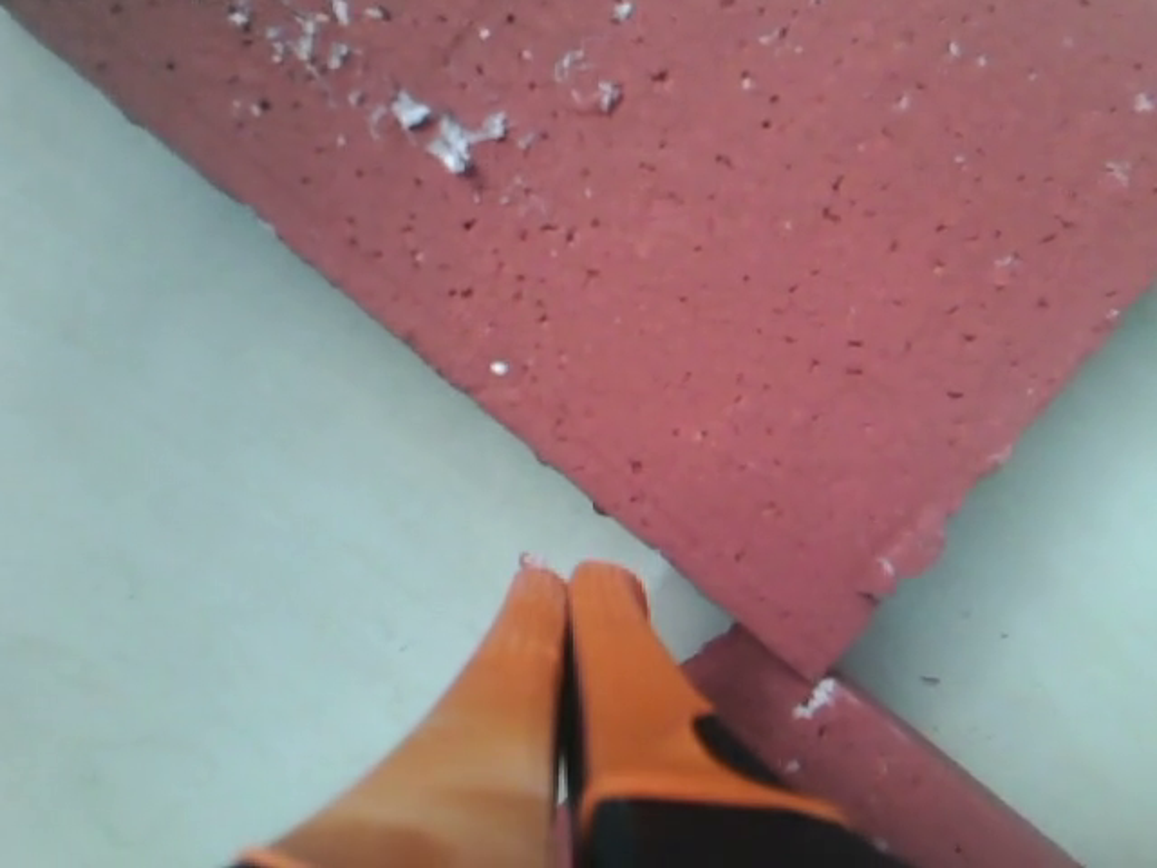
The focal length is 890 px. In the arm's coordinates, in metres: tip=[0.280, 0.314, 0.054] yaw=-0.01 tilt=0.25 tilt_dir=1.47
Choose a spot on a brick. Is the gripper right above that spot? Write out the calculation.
Brick: at (760, 272)
Going straight down, the gripper lands at: (559, 517)
Gap right in the image ≈ 0.029 m
Gap up in the image ≈ 0.049 m
Image right, in the arm's axes = (cos(yaw), sin(yaw)) = (cos(-0.01), sin(-0.01)) = (1.000, -0.010)
Image up, in the arm's axes = (-sin(yaw), cos(yaw)) = (0.010, 1.000)
Move = gap right × image right + gap up × image up = 0.029 × (1.000, -0.010) + 0.049 × (0.010, 1.000) = (0.029, 0.049) m
Target = tip + move = (0.280, 0.314) + (0.029, 0.049) = (0.309, 0.363) m
Length of the move = √(0.029² + 0.049²) = 0.057 m
Lined up (within 0.02 m)? 0.057 ≥ 0.02, so no
